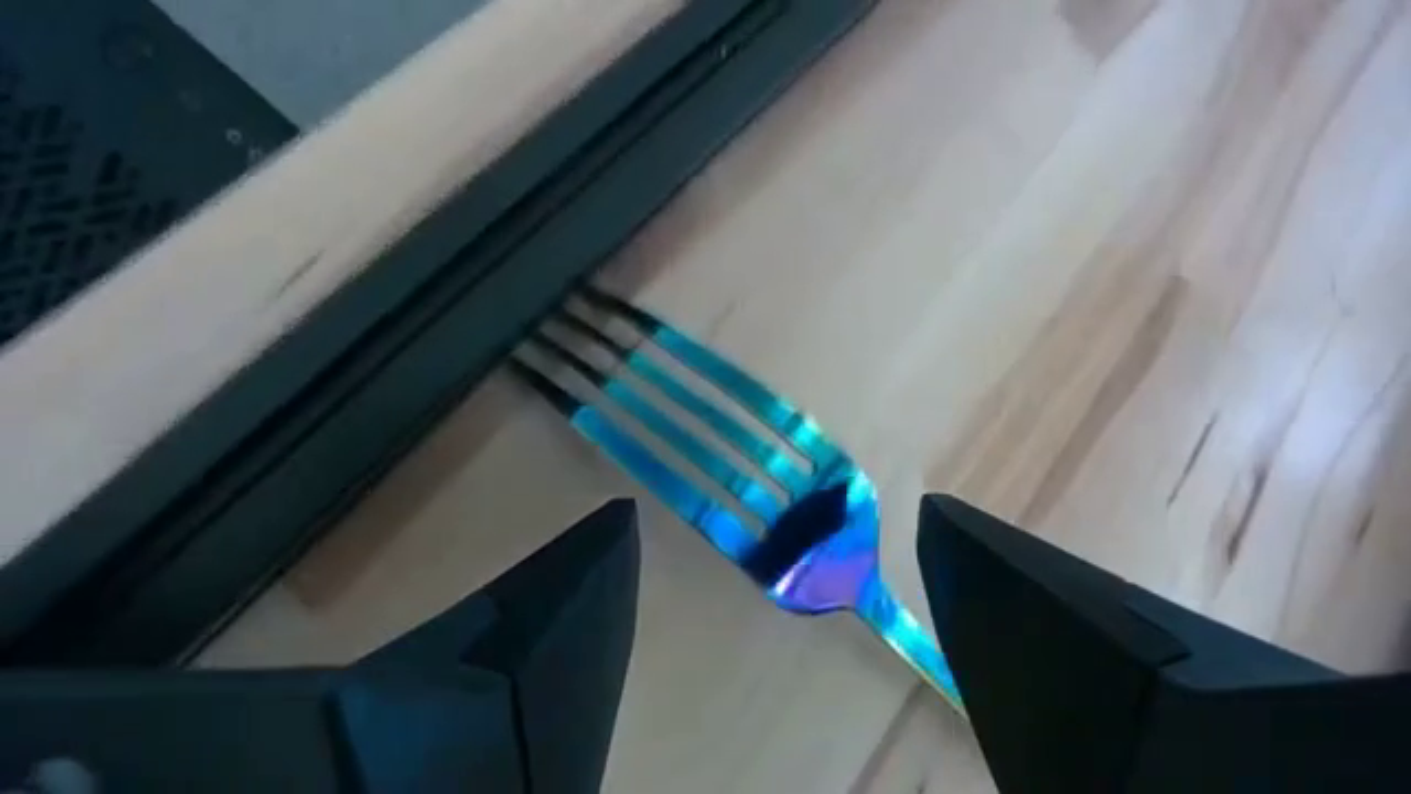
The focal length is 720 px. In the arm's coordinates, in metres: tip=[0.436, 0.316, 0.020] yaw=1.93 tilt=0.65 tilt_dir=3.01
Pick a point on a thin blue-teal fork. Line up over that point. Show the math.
Thin blue-teal fork: pixel (728, 466)
Going straight down, the gripper lands at: (778, 530)
Error right in the image ≈ -0.008 m
Error up in the image ≈ 0.009 m
Image right, in the arm's axes = (cos(yaw), sin(yaw)) = (cos(1.93), sin(1.93)) = (-0.352, 0.936)
Image up, in the arm's axes = (-sin(yaw), cos(yaw)) = (-0.936, -0.352)
Move = error right * image right + error up * image up = -0.008 * (-0.352, 0.936) + 0.009 * (-0.936, -0.352) = (-0.006, -0.011) m
New position = tip + move = (0.436, 0.316) + (-0.006, -0.011) = (0.430, 0.305) m
Length of the move = sqrt((-0.006)^2 + (-0.011)^2) = 0.013 m
Lined up before moving (within 0.02 m)? 0.013 < 0.02, so yes
